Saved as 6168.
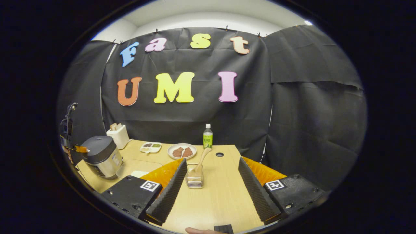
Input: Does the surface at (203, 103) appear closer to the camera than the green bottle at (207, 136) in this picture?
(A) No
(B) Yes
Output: A
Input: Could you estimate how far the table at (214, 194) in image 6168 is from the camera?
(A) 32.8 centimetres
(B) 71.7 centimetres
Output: A
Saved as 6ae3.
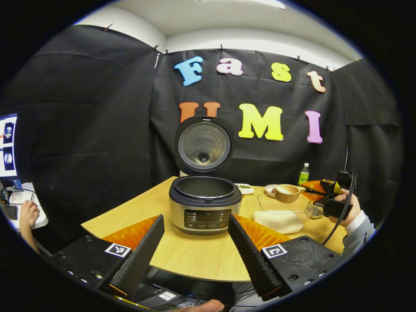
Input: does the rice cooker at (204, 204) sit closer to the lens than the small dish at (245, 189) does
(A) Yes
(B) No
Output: A
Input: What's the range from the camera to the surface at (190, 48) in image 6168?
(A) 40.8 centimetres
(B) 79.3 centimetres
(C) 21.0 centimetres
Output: B
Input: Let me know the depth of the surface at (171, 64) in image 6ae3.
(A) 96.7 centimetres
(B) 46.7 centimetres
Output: A
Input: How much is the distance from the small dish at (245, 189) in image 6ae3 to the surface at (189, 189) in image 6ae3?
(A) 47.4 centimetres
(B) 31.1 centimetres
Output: A
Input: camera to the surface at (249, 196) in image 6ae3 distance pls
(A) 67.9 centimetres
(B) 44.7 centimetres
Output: A
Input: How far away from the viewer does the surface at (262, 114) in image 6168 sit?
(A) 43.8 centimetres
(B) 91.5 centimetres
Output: B
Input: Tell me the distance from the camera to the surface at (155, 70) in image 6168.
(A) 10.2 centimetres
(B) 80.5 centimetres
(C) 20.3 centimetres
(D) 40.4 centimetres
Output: B
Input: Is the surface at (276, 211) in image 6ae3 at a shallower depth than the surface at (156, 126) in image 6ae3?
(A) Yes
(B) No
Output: A
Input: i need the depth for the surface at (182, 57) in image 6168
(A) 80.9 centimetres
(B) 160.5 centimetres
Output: A
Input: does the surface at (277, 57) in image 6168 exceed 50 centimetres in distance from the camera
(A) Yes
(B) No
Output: A
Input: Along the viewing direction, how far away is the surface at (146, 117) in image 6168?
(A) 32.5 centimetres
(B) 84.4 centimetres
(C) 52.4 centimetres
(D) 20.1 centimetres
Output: B
